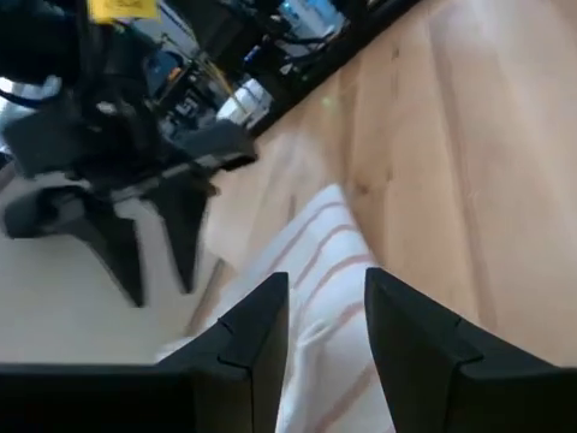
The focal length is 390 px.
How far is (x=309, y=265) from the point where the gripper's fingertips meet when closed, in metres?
0.178

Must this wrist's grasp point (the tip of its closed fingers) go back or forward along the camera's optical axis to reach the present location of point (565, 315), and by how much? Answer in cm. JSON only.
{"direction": "forward", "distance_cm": 3.6}

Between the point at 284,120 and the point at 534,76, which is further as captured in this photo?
the point at 284,120

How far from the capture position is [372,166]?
32.3cm

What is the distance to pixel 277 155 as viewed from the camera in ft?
1.697

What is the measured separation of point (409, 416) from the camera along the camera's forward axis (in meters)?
0.074

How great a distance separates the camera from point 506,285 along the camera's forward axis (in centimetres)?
17.1

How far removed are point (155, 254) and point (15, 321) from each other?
0.447 ft

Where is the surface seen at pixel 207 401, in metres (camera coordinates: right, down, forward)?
(-0.007, 0.017, 0.035)

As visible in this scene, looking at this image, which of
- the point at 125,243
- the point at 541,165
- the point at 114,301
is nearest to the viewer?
the point at 541,165

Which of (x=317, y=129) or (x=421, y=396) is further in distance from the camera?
(x=317, y=129)

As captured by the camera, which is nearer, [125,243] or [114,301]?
[125,243]

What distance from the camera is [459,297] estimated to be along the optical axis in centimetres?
18.5

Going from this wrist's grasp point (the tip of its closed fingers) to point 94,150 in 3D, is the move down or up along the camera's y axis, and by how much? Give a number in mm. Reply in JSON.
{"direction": "up", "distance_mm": 59}

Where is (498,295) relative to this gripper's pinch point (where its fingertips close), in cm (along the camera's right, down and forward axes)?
(8.2, 1.5, 6.2)

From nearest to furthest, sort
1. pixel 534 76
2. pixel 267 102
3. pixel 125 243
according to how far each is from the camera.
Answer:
1. pixel 534 76
2. pixel 125 243
3. pixel 267 102

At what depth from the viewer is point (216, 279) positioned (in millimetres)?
422

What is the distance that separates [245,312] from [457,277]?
15.0cm

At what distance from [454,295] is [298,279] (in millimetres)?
124

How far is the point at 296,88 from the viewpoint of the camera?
0.577 metres

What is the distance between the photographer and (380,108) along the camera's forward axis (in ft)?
1.232

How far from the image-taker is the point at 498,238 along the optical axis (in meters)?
0.189

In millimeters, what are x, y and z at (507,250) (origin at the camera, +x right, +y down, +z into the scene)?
(104, 16, 181)

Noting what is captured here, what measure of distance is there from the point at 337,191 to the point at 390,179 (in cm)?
5.5

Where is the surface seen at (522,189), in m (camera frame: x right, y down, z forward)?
(0.120, -0.014, 0.196)

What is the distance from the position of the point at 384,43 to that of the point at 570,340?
434 mm

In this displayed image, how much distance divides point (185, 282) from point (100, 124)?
0.113 metres
